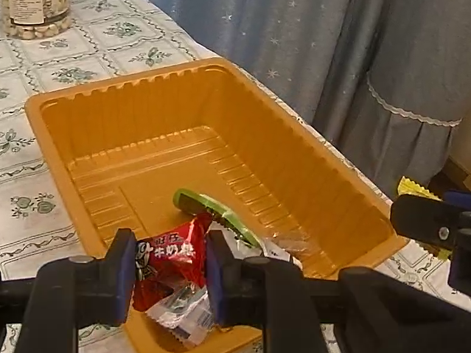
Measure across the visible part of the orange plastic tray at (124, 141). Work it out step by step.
Real size ≈ 24.9 cm
Opposite edges: (40, 146), (357, 176)
Size in pixels = √((357 - 40)² + (176 - 146)²) = 318 px
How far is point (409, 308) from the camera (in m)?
0.078
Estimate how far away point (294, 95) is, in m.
1.464
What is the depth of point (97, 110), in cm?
41.4
